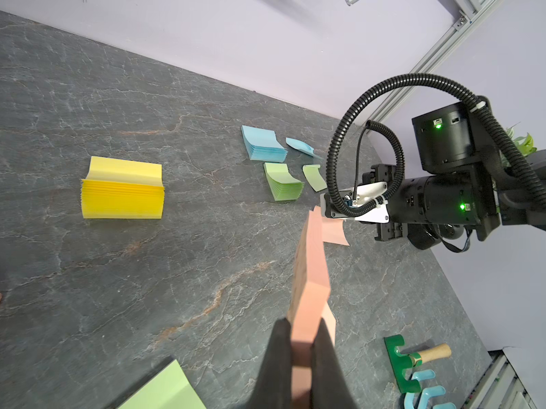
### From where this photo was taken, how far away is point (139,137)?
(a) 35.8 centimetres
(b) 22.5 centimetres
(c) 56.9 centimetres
(a)

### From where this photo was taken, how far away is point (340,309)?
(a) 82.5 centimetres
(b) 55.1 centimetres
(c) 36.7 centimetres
(c)

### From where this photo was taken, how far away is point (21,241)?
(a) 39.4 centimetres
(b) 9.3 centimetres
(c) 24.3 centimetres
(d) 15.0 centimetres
(c)

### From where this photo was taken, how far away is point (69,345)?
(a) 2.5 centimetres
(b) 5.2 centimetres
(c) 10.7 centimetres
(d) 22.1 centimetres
(d)

